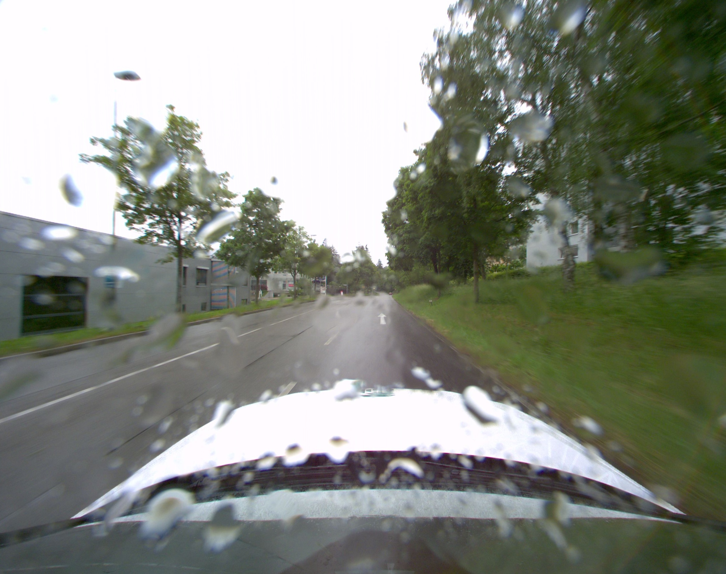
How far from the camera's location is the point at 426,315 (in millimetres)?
14148

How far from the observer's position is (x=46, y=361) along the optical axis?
5881 mm

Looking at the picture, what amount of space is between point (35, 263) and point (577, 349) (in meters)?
22.1

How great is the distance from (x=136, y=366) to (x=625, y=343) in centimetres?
975

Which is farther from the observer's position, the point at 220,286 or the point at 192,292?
the point at 220,286

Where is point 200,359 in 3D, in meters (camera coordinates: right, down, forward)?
(-3.58, 1.56, 5.79)

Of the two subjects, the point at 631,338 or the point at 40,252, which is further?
the point at 40,252

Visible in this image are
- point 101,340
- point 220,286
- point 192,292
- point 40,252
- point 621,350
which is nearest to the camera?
point 621,350

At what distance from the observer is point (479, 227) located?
12.9 meters

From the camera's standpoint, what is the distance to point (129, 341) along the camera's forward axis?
8060mm

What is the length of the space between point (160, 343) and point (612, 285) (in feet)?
38.6

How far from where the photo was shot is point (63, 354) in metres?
6.55

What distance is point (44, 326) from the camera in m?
15.3

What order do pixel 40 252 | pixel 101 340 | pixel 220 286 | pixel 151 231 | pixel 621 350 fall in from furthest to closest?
pixel 220 286 → pixel 40 252 → pixel 151 231 → pixel 101 340 → pixel 621 350

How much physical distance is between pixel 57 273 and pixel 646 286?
24077 millimetres

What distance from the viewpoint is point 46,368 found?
5209mm

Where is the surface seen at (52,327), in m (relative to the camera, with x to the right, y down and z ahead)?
(-17.84, 2.36, 15.36)

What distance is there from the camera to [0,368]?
5362 mm

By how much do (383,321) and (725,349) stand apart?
31.9 ft

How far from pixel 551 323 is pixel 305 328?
8.06 metres

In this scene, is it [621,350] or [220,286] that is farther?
[220,286]

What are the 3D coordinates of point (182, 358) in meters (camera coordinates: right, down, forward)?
(-4.04, 1.57, 5.92)

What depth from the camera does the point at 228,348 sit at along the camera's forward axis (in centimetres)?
696
